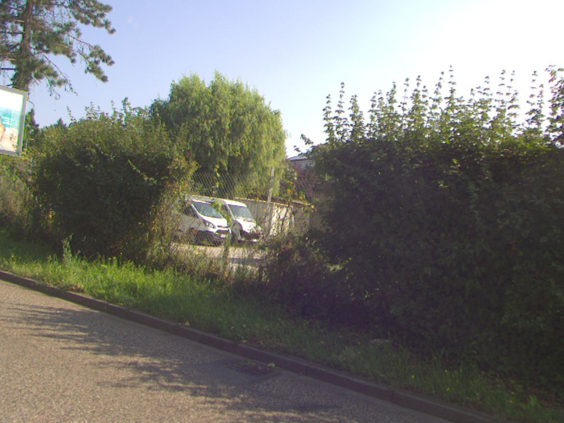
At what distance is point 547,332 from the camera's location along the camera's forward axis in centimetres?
500

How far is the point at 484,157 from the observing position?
18.3 ft

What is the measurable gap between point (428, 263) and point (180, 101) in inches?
1150

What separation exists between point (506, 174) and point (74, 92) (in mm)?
28790

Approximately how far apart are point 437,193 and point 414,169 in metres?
0.41

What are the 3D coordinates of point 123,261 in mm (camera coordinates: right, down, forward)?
(-3182, 981, 10429)

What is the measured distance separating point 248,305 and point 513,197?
12.8ft

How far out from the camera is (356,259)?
6540 mm

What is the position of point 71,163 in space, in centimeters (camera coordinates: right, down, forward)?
(-464, -101, 1163)

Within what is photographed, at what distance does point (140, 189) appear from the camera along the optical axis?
9981 millimetres

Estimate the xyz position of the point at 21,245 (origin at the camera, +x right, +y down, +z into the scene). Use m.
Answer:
(-5.81, 0.75, 11.77)

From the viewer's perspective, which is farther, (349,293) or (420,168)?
(349,293)

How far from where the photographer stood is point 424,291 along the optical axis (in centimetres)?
593

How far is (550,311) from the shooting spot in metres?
4.95

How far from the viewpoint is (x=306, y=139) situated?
6.78 m

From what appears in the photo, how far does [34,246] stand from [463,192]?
9.83 m

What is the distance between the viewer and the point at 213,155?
32.8 meters

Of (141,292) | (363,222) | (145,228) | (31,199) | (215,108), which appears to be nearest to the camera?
(363,222)

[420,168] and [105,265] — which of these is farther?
[105,265]

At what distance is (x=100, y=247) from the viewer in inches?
422

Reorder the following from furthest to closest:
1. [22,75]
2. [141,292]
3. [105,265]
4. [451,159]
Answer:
1. [22,75]
2. [105,265]
3. [141,292]
4. [451,159]

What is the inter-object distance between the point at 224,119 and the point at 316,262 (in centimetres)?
2666

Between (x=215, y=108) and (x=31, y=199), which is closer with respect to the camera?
(x=31, y=199)
